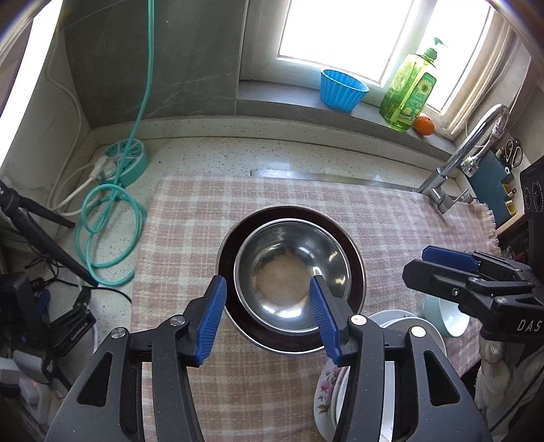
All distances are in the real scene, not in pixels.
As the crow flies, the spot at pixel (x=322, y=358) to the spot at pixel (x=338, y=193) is 25.5 cm.
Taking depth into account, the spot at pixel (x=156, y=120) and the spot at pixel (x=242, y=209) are 27.8 cm apart.
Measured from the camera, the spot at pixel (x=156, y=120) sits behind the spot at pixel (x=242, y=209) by 5.6 cm.
